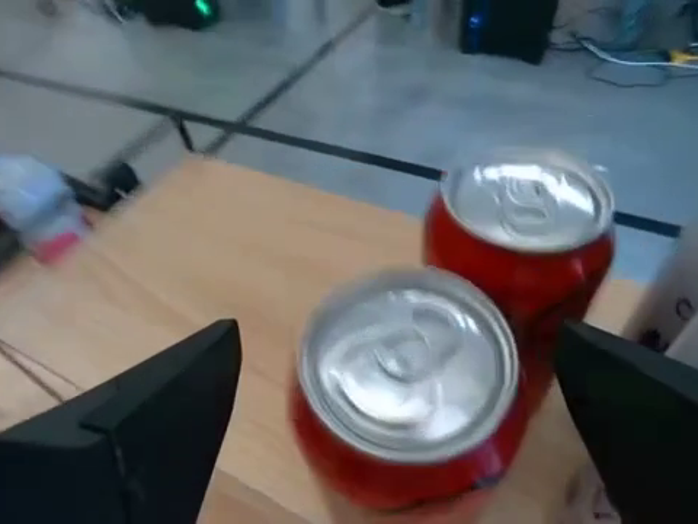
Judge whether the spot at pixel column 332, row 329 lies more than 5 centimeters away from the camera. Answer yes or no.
yes
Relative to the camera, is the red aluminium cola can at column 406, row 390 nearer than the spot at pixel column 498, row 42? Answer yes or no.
yes
